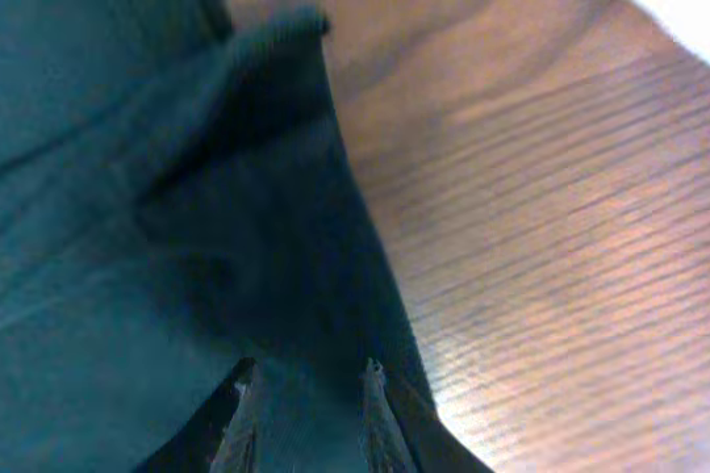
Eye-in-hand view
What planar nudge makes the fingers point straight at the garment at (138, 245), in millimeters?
Left by 41 mm, up by 26 mm
